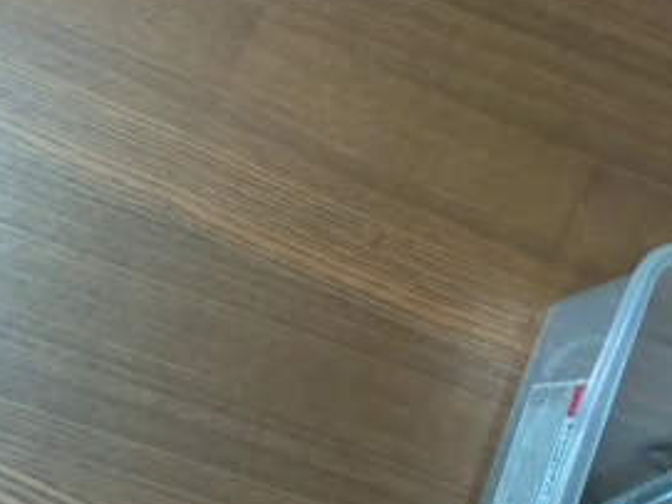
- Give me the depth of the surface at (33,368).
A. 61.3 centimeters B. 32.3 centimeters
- B
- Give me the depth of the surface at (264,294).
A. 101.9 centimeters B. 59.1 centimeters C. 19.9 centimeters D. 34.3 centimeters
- D
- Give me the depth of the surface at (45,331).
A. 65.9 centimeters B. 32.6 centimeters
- B
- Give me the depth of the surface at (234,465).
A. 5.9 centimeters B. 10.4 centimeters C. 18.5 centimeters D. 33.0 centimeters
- D
